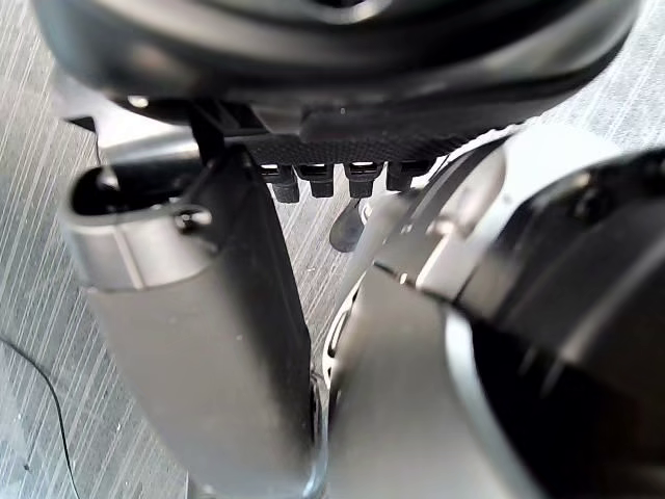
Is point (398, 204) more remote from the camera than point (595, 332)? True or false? true
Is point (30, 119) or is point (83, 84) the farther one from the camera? point (30, 119)
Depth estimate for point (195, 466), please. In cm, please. 6.1
